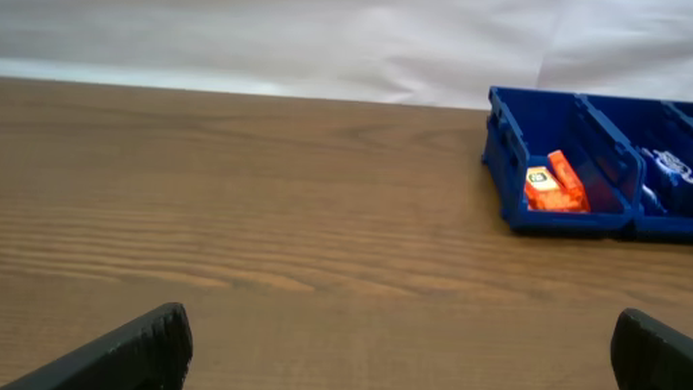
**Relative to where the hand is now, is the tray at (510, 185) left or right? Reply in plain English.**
The tray at (510, 185)? right.

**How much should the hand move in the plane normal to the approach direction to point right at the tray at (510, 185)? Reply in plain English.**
It's 90 mm right and 116 mm down.

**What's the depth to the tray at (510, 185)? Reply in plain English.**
Estimated at 402 mm.

